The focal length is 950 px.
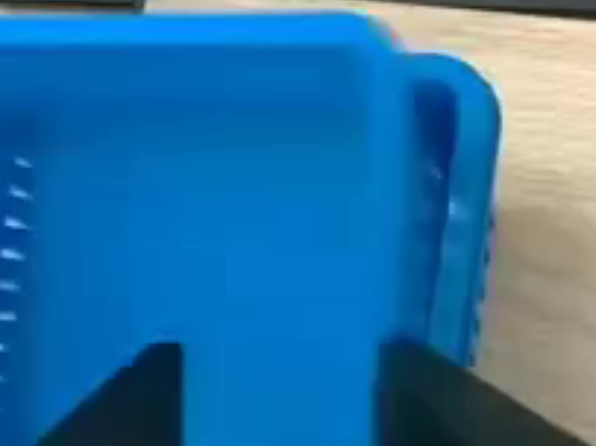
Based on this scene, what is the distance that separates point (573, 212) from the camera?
8.36 inches

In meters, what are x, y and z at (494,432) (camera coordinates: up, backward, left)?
(-0.018, -0.082, -0.016)

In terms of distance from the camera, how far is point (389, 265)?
153 millimetres

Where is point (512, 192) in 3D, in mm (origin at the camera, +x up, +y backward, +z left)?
(7, -219, -46)

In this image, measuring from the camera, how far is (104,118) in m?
0.241

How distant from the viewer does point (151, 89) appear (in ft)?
0.697

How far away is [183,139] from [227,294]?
0.040 meters

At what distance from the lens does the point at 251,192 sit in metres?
0.236

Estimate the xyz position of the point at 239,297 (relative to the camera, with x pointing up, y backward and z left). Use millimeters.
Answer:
(-18, -237, 15)

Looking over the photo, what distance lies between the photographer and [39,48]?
7.34 inches

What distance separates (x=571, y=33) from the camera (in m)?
0.219

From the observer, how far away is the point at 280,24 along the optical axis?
165 millimetres

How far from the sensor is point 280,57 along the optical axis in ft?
0.574
